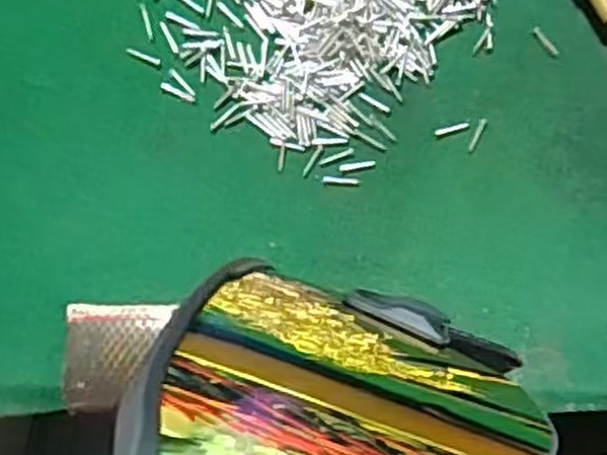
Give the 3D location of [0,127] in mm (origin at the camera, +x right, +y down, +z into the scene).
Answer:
(-99, -34, 290)

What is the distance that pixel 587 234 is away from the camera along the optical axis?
0.26 m

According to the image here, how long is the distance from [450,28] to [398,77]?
24 millimetres

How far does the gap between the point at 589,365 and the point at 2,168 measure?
208 millimetres

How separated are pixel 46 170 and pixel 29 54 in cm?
4.0

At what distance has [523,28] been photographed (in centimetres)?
26.5

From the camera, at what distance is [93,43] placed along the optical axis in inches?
11.30

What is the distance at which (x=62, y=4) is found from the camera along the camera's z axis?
0.29m

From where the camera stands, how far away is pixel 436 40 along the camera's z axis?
26.8 cm

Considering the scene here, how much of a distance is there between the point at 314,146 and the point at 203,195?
1.62 inches

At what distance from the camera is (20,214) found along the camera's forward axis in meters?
0.29

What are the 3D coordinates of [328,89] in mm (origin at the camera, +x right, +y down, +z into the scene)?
(10, -47, 272)

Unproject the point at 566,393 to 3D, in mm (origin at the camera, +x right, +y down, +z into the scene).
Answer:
(88, 56, 253)

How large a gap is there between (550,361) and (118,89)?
6.82 inches

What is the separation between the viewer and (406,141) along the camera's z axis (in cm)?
26.9

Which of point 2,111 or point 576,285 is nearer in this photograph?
point 576,285

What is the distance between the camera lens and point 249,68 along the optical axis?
276mm

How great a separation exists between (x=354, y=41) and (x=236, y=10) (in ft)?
0.14

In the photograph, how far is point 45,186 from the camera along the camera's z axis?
288mm
